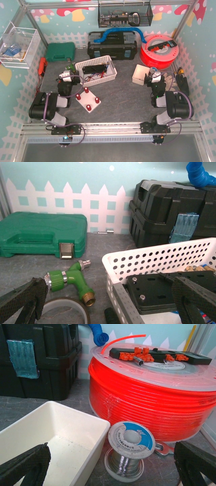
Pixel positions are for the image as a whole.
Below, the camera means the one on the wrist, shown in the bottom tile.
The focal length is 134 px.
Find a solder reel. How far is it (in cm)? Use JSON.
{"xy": [131, 438], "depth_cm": 18.2}
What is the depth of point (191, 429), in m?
0.265
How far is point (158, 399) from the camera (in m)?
0.211
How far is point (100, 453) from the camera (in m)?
0.215
